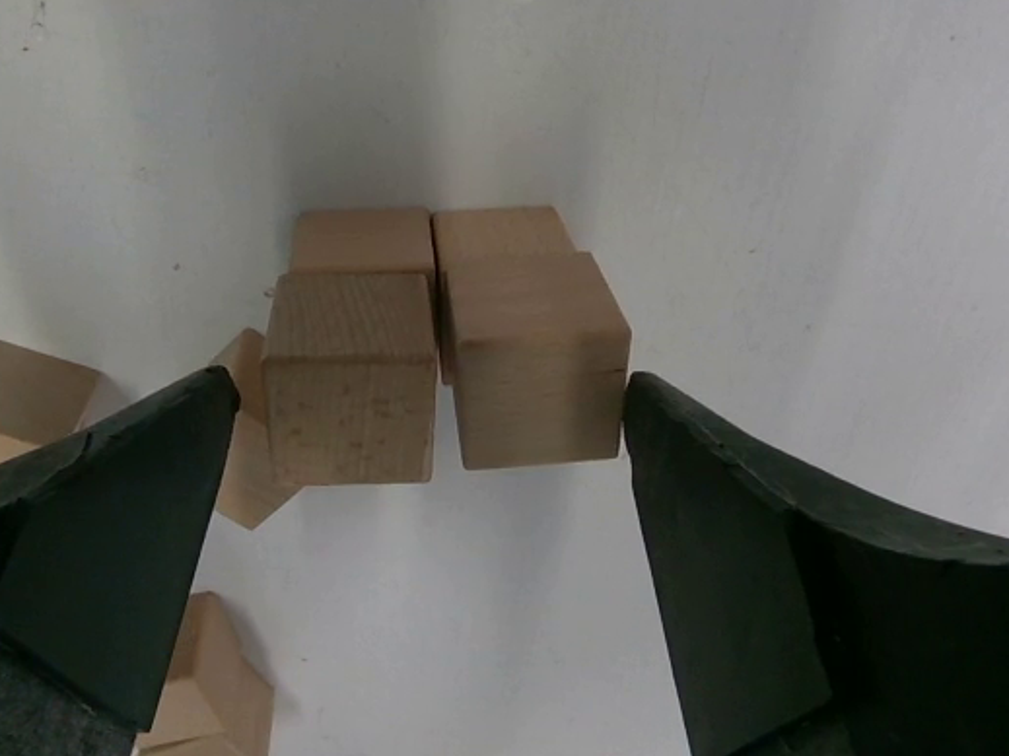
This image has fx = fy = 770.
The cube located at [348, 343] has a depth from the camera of 134 millimetres.
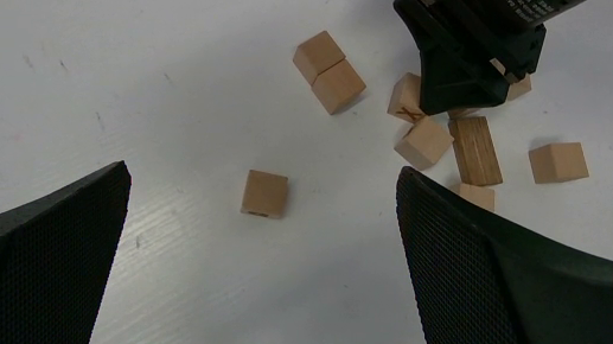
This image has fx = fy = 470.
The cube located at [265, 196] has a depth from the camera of 347 millimetres.
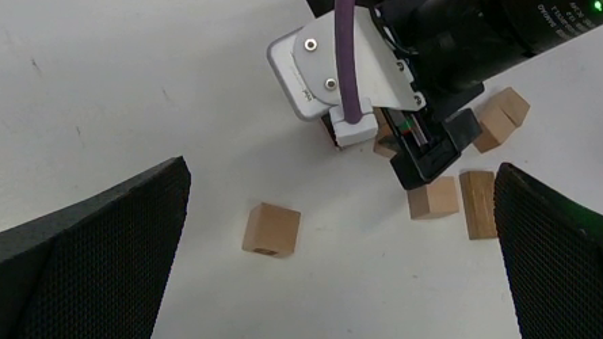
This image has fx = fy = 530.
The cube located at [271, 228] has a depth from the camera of 366 millimetres.
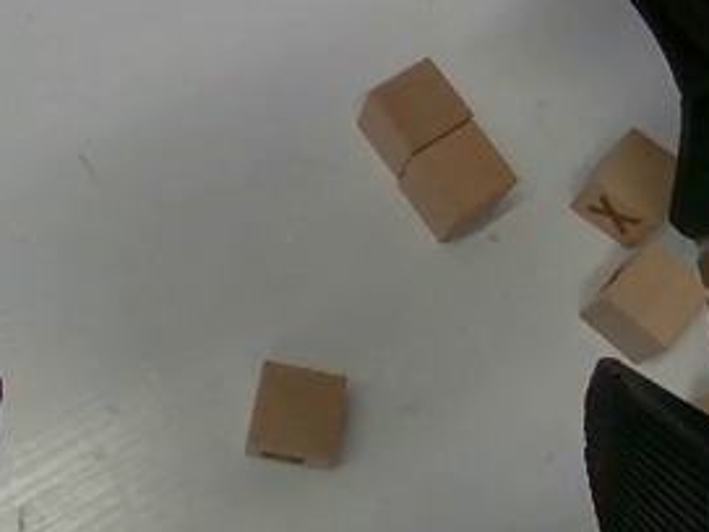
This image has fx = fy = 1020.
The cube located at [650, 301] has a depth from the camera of 377 millimetres.
